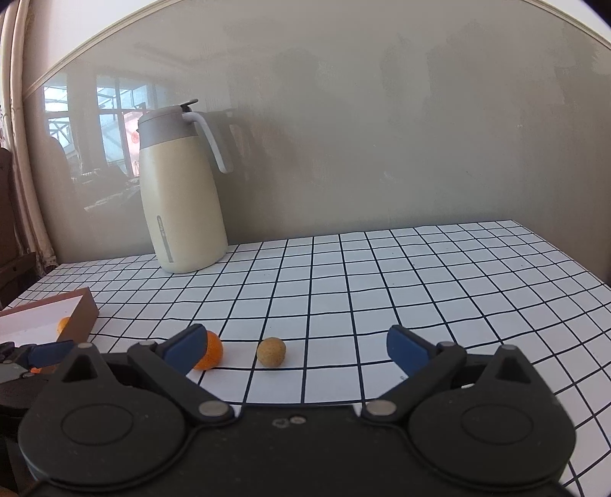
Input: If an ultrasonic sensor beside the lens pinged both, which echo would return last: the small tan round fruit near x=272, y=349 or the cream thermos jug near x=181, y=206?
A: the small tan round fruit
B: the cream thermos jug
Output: B
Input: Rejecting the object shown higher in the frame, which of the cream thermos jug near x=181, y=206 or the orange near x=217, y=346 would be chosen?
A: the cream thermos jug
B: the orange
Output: B
